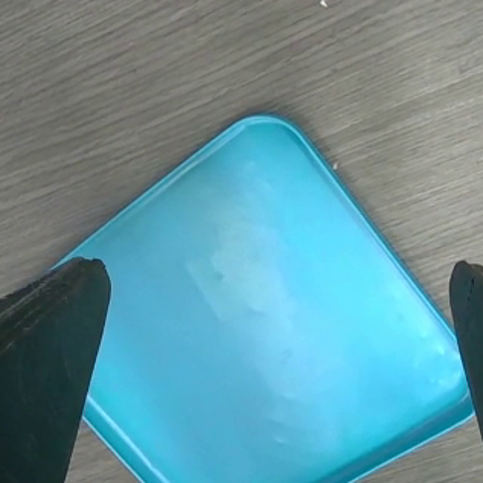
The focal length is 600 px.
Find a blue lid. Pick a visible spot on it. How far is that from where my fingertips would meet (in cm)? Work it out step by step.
Where the fingertips would meet: pixel (277, 273), depth: about 14.9 cm
Blue lid: pixel (278, 357), depth: about 30.7 cm
Ahead = object depth - fingertip depth = 30.7 - 14.9 = 15.8 cm
Right of the fingertips: about -0.3 cm
Down from the fingertips: about 6.3 cm
Distance = sqrt(ahead^2 + right^2 + down^2) = sqrt(15.8^2 + (-0.3)^2 + 6.3^2) = 17.0 cm
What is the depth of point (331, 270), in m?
0.291
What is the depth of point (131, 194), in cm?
29.3
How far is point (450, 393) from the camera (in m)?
0.303
